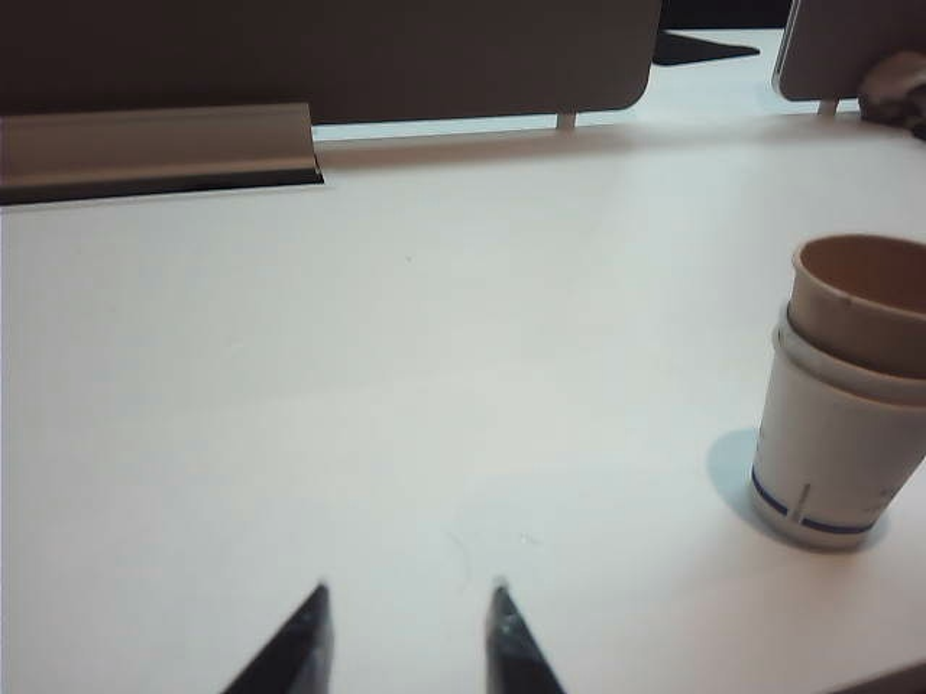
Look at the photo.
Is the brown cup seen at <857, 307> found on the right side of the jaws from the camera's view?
yes
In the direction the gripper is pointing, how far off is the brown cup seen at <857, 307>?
It's 0.140 m.
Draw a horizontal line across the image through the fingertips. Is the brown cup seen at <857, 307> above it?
Yes.
